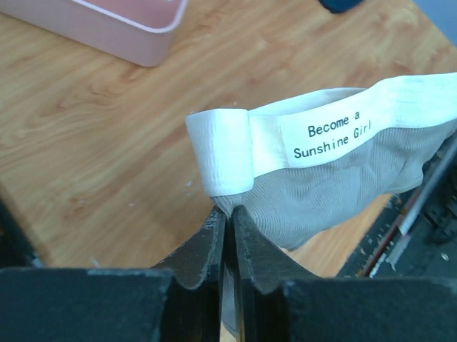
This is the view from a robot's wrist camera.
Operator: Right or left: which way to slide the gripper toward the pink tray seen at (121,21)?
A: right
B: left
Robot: B
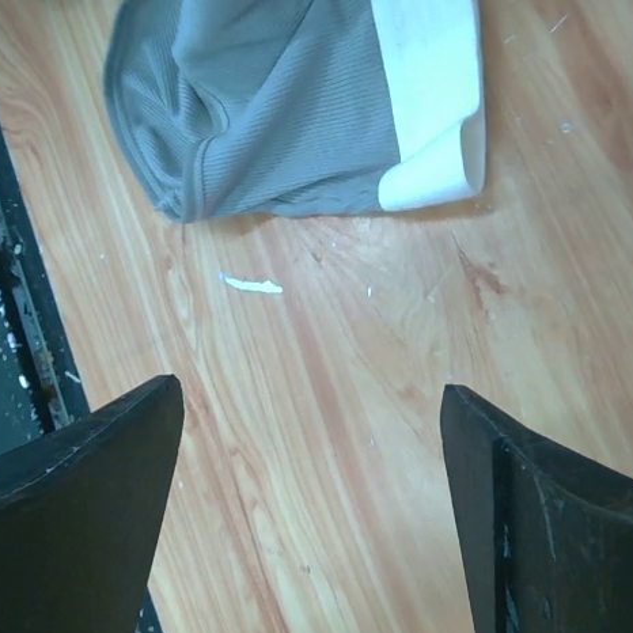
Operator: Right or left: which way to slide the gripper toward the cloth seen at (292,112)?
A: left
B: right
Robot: A
